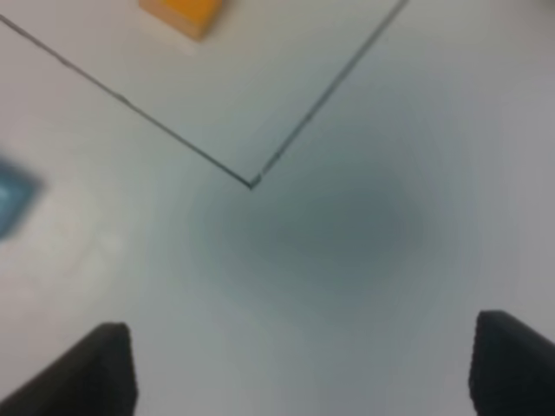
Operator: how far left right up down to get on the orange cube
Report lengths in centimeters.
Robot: Left 4.8 cm and up 5.7 cm.
